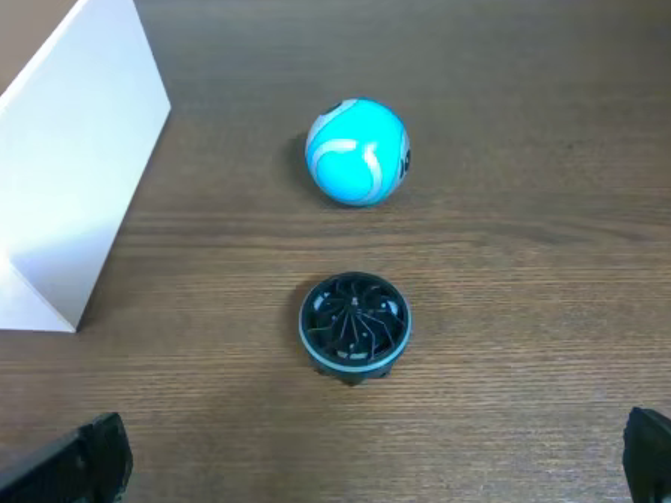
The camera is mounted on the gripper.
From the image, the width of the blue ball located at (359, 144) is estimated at 6 centimeters.
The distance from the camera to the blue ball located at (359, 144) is 26 centimeters.
